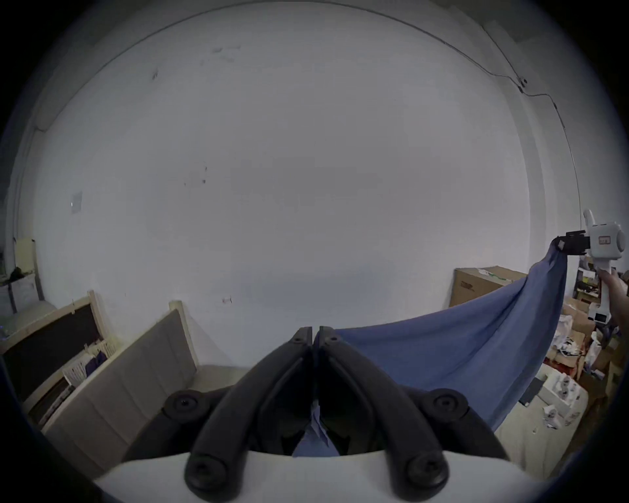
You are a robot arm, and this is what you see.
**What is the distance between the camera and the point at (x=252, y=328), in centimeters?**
84.3 centimeters or so.

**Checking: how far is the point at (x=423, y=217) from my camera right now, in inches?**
It's about 34.0 inches away.

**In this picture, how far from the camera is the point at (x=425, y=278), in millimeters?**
Roughly 914 millimeters.

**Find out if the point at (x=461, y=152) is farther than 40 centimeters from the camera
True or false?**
True

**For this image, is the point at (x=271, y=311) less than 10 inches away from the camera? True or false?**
False

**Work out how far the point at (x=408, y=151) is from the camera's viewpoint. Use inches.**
Somewhere near 31.6 inches.

